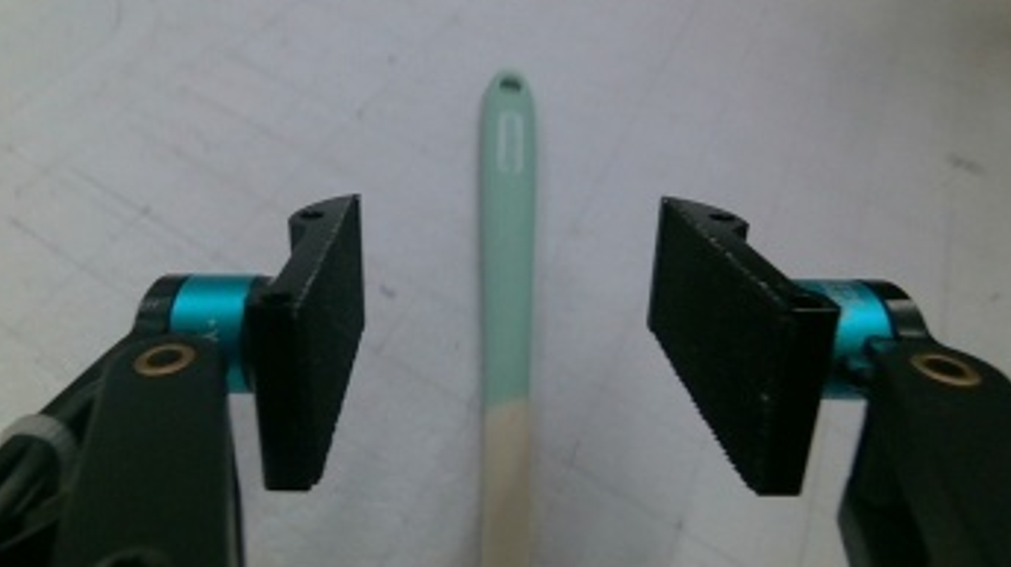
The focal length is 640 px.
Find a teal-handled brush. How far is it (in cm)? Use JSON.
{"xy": [506, 289], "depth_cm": 15.7}
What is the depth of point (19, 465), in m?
0.060
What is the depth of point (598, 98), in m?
0.204
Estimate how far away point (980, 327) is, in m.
0.166
